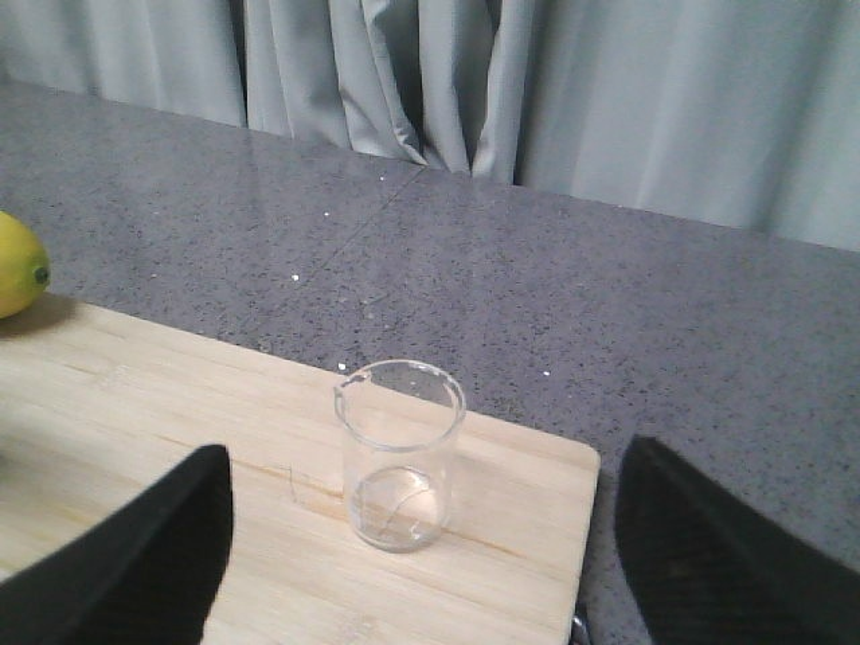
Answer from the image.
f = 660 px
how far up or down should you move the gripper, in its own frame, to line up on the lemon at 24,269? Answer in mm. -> It's 31 mm down.
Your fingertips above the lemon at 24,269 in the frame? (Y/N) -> N.
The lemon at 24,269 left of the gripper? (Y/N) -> Y
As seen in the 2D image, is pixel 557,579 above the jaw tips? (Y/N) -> N.
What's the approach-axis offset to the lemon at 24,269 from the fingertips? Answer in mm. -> 233 mm ahead.
